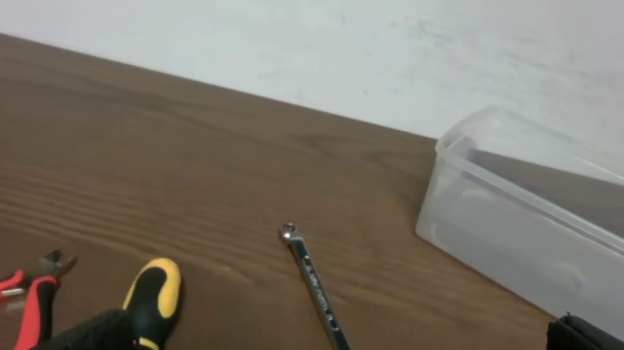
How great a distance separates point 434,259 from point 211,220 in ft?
0.666

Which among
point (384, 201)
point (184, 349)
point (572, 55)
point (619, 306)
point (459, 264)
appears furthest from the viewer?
point (572, 55)

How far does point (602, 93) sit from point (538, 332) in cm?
39.7

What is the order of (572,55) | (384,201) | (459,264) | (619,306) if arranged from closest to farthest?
1. (619,306)
2. (459,264)
3. (384,201)
4. (572,55)

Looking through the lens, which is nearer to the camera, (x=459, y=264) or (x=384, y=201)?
(x=459, y=264)

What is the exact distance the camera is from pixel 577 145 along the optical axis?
1.446ft

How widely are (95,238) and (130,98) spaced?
258 mm

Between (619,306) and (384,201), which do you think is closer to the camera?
(619,306)

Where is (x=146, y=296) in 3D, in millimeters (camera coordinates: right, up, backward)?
(-99, -74, -262)

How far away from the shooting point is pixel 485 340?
1.019 feet

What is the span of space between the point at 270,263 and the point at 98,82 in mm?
368

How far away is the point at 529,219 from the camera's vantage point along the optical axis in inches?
12.71

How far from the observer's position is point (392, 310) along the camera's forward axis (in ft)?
1.055

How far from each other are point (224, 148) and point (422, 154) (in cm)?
26.0

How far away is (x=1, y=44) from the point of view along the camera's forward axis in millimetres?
594

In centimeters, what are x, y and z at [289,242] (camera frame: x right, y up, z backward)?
(-1.8, -5.8, -36.0)

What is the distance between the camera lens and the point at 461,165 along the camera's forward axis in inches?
13.39

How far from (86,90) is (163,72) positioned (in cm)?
11.8

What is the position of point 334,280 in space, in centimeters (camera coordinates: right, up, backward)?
(1.8, -8.5, -33.8)

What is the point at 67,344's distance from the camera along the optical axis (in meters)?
0.077

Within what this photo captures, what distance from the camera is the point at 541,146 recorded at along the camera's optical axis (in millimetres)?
464

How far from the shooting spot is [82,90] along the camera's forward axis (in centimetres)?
53.0

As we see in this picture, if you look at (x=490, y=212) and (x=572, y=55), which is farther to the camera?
(x=572, y=55)
